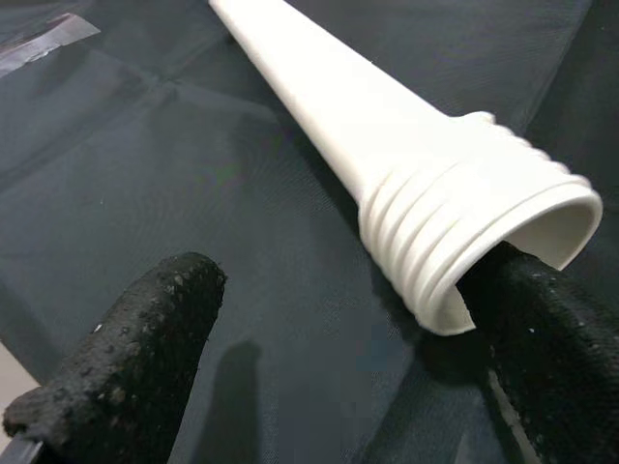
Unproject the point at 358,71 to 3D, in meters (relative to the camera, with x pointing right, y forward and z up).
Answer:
(0.016, 0.140, 0.057)

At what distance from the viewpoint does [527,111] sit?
0.167 m

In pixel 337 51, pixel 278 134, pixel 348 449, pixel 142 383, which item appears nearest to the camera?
pixel 142 383

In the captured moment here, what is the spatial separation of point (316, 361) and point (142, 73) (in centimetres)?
22.1

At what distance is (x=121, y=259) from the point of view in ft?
0.515

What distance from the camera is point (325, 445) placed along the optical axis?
10.4cm

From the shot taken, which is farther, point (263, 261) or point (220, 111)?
point (220, 111)

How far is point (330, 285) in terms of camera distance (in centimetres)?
13.3

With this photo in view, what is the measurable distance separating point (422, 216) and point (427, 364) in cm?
5.1

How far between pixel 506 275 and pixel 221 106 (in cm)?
17.6

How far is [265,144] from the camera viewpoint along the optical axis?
18.5 cm

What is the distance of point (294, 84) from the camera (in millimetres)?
152

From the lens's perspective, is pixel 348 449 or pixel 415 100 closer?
pixel 348 449

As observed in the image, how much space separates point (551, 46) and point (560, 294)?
17.9 cm

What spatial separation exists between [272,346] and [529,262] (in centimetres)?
7.8

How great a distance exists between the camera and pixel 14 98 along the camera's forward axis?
26.1 centimetres

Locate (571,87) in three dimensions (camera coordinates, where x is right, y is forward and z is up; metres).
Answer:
(0.114, 0.173, 0.064)

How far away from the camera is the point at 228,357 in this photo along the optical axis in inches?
4.87

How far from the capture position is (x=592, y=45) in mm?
189

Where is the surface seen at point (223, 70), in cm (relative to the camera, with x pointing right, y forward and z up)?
(-5.3, 23.4, 9.6)

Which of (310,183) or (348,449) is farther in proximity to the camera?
(310,183)

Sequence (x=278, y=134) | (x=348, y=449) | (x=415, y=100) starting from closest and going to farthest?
(x=348, y=449) → (x=415, y=100) → (x=278, y=134)

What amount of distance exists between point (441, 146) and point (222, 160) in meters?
0.116
